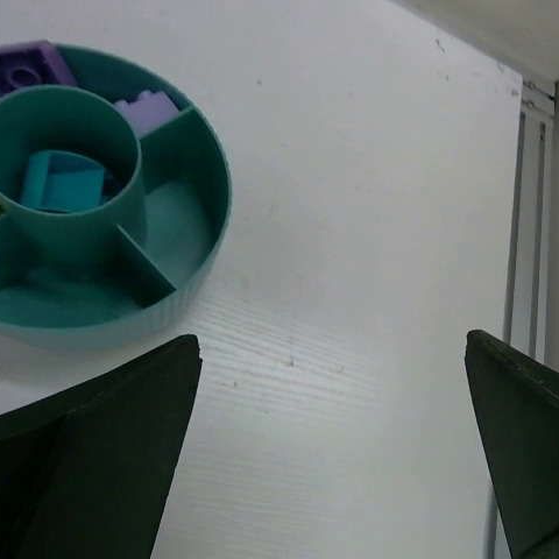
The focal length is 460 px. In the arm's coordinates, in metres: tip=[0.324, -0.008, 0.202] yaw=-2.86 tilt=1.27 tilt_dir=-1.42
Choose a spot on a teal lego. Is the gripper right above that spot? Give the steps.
Teal lego: pixel (61, 179)
Where the gripper would land: (240, 403)
Offset right in the image ≈ -0.109 m
Offset up in the image ≈ 0.094 m
Image right, in the arm's axes = (cos(yaw), sin(yaw)) = (cos(-2.86), sin(-2.86)) = (-0.961, -0.278)
Image up, in the arm's axes = (-sin(yaw), cos(yaw)) = (0.278, -0.961)
Move = offset right × image right + offset up × image up = -0.109 × (-0.961, -0.278) + 0.094 × (0.278, -0.961) = (0.131, -0.060) m
New position = tip + move = (0.324, -0.008) + (0.131, -0.060) = (0.455, -0.068) m
Distance to move = √(0.131² + (-0.060)²) = 0.144 m
Lined up (within 0.02 m)? 0.144 ≥ 0.02, so no
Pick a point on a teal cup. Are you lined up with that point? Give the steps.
Teal cup: pixel (195, 249)
Where the gripper would land: (240, 403)
Offset right in the image ≈ -0.041 m
Offset up in the image ≈ 0.093 m
Image right, in the arm's axes = (cos(yaw), sin(yaw)) = (cos(-2.86), sin(-2.86)) = (-0.961, -0.278)
Image up, in the arm's axes = (-sin(yaw), cos(yaw)) = (0.278, -0.961)
Move = offset right × image right + offset up × image up = -0.041 × (-0.961, -0.278) + 0.093 × (0.278, -0.961) = (0.065, -0.078) m
New position = tip + move = (0.324, -0.008) + (0.065, -0.078) = (0.389, -0.086) m
Distance to move = √(0.065² + (-0.078)²) = 0.102 m
Lined up (within 0.02 m)? 0.102 ≥ 0.02, so no
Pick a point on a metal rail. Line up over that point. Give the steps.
Metal rail: pixel (529, 232)
Where the gripper would land: (240, 403)
Offset right in the image ≈ 0.279 m
Offset up in the image ≈ 0.179 m
Image right, in the arm's axes = (cos(yaw), sin(yaw)) = (cos(-2.86), sin(-2.86)) = (-0.961, -0.278)
Image up, in the arm's axes = (-sin(yaw), cos(yaw)) = (0.278, -0.961)
Move = offset right × image right + offset up × image up = 0.279 × (-0.961, -0.278) + 0.179 × (0.278, -0.961) = (-0.218, -0.250) m
New position = tip + move = (0.324, -0.008) + (-0.218, -0.250) = (0.106, -0.258) m
Distance to move = √((-0.218)² + (-0.250)²) = 0.332 m
Lined up already (within 0.02 m)? 0.332 ≥ 0.02, so no
